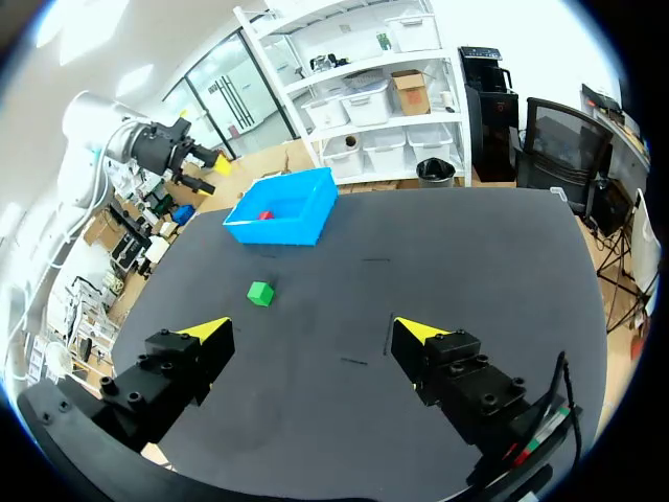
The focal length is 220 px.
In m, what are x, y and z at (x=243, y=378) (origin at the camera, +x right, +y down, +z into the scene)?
(-0.121, 0.205, 0.279)

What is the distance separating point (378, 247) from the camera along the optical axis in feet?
1.166

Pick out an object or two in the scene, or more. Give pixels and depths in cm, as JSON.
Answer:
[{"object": "green cube", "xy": [261, 294], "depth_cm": 34.8}, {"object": "blue plastic box", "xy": [280, 228], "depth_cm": 40.7}]

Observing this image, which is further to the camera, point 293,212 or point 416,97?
point 416,97

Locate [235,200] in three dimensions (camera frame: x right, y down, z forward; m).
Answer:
(-0.982, -0.503, 2.349)

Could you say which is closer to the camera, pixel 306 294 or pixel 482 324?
pixel 482 324

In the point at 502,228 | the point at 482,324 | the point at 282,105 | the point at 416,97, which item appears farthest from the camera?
the point at 282,105

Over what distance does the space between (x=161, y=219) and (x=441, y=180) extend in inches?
151.86

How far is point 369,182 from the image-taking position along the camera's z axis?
1.653 meters

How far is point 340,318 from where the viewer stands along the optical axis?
0.297 meters

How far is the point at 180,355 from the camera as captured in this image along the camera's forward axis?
59mm

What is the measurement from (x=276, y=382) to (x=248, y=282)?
0.696ft

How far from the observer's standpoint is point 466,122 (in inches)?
38.09

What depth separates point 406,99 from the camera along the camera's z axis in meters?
1.035

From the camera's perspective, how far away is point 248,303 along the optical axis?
1.244 ft

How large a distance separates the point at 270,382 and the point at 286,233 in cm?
26.4

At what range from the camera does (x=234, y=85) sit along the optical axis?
2.851m

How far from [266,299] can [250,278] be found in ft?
0.295
